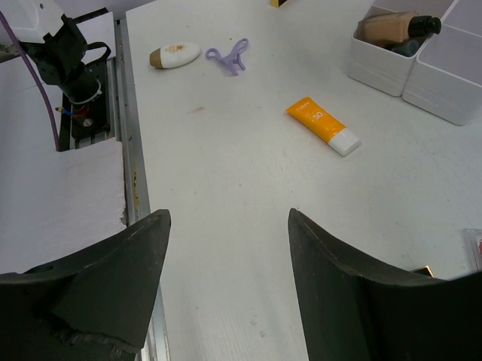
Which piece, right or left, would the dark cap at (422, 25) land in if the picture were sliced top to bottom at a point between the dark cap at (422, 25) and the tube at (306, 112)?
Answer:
right
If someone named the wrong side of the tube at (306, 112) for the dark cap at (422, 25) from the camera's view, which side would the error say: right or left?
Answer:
left
